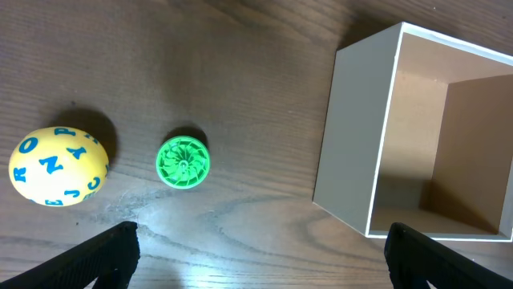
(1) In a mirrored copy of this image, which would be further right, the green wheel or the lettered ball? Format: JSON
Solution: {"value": "the lettered ball"}
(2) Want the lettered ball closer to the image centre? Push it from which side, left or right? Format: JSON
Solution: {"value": "left"}
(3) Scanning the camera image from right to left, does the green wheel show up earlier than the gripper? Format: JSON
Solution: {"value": "no"}
